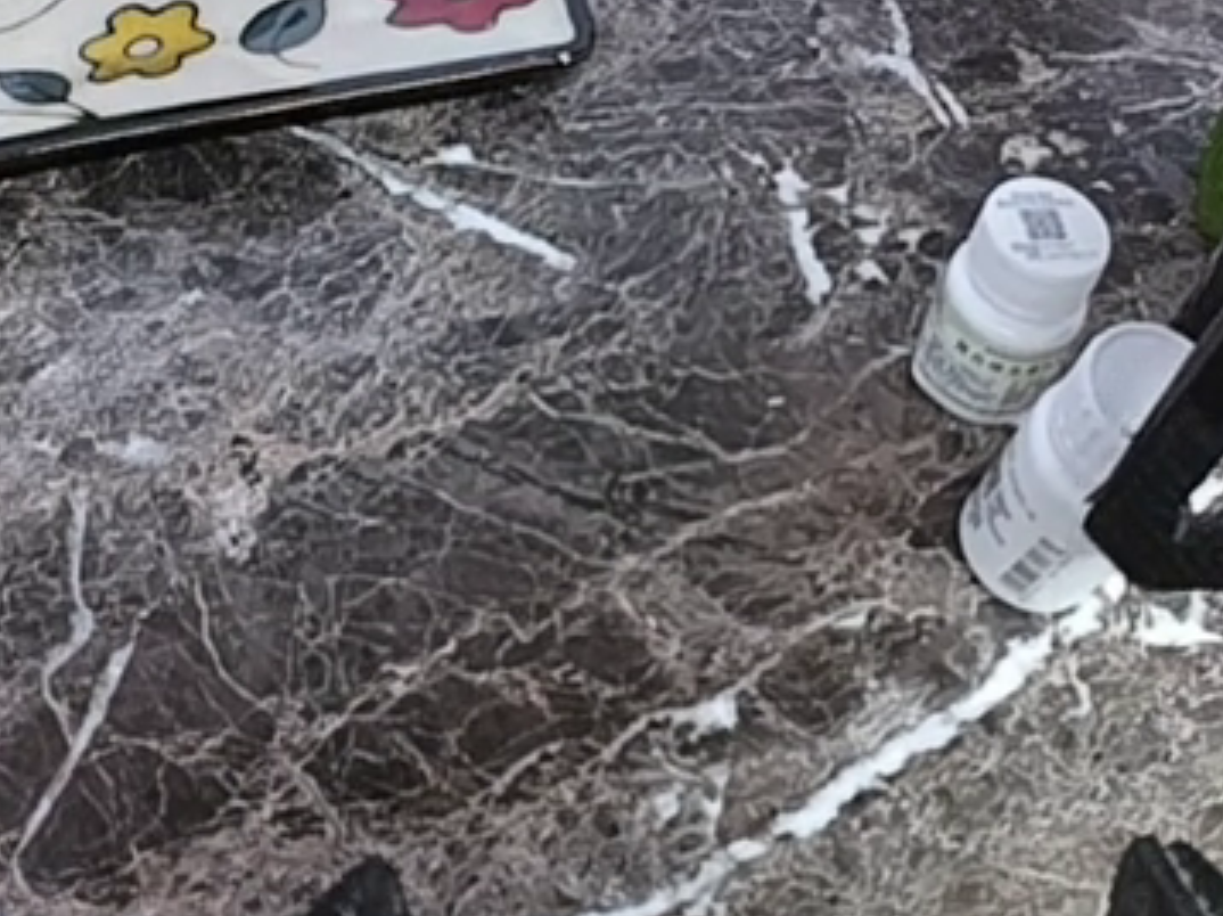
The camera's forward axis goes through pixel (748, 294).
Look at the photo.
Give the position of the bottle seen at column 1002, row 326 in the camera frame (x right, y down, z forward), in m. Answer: 0.048, 0.006, 0.220
